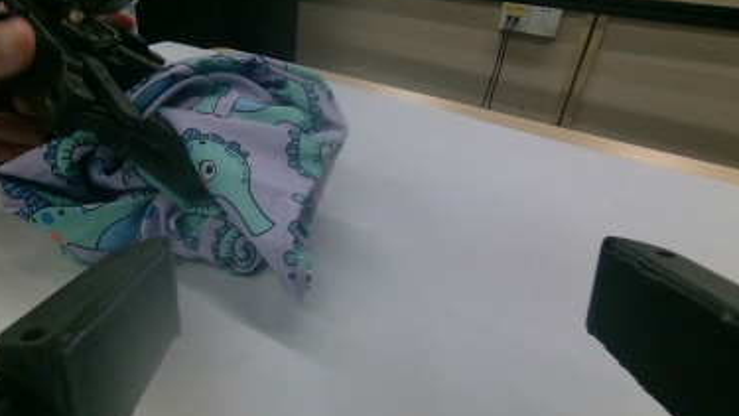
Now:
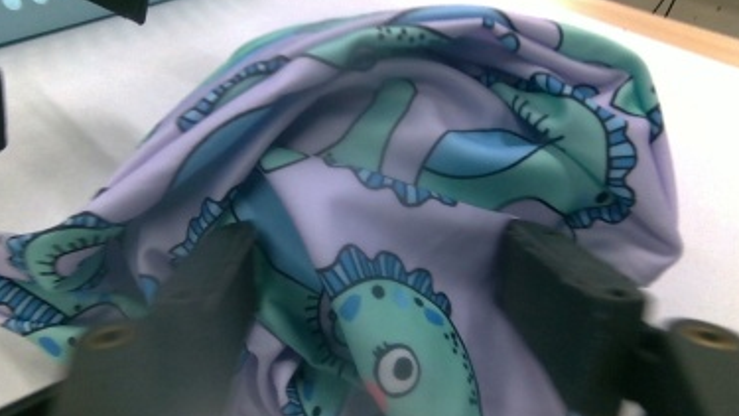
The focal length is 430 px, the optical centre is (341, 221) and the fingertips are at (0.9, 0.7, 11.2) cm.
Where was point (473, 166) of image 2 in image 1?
[251, 107]
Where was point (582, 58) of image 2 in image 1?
[296, 75]
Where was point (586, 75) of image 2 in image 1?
[298, 81]
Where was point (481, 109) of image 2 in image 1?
[259, 94]
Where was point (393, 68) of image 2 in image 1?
[218, 75]
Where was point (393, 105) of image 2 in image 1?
[219, 92]
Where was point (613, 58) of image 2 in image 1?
[310, 76]
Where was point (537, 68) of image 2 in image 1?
[276, 75]
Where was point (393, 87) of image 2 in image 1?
[219, 86]
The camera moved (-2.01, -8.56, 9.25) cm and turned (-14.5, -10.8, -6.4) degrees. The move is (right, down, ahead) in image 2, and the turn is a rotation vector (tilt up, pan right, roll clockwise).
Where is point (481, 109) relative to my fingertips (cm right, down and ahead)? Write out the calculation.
Same point in image 1: (259, 94)
Lens distortion: small
Corrected for the turn = (259, 94) rotated by (14.5, 10.8, 6.4) degrees = (359, -39)
Parallax in y = -39 - 109 = -148 px
Pixels from centre = -39 - 221 = -260 px
Depth = (focal length * move down - pixels from centre * move ahead) / parallax = (430 * (-8.56) - (-260) * 9.25) / (-148) = (-3680.8 - (-2405)) / (-148) = -1275.8 / (-148) = 8.6 cm
Right of the camera = (x - centre x) * depth / focal length = (481 - 341) * 8.6 / 430 = 2.8 cm
Down from the camera = (y - centre y) * depth / focal length = (109 - 221) * 8.6 / 430 = -2.2 cm
Offset = (right, down, depth) - fingertips = (2.8, -2.2, 8.6) - (0.9, 0.7, 11.2) = (1.9, -2.9, -2.6) cm
Between the fingers? no
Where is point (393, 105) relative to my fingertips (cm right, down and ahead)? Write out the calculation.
Same point in image 1: (219, 92)
Lens distortion: small
Corrected for the turn = (219, 92) rotated by (14.5, 10.8, 6.4) degrees = (317, -42)
Parallax in y = -42 - 105 = -147 px
Pixels from centre = -42 - 221 = -263 px
Depth = (focal length * move down - pixels from centre * move ahead) / parallax = (430 * (-8.56) - (-263) * 9.25) / (-147) = (-3680.8 - (-2432.75)) / (-147) = -1248.05 / (-147) = 8.5 cm
Right of the camera = (x - centre x) * depth / focal length = (393 - 341) * 8.5 / 430 = 1.0 cm
Down from the camera = (y - centre y) * depth / focal length = (105 - 221) * 8.5 / 430 = -2.3 cm
Offset = (right, down, depth) - fingertips = (1.0, -2.3, 8.5) - (0.9, 0.7, 11.2) = (0.1, -3.0, -2.7) cm
Between the fingers? no
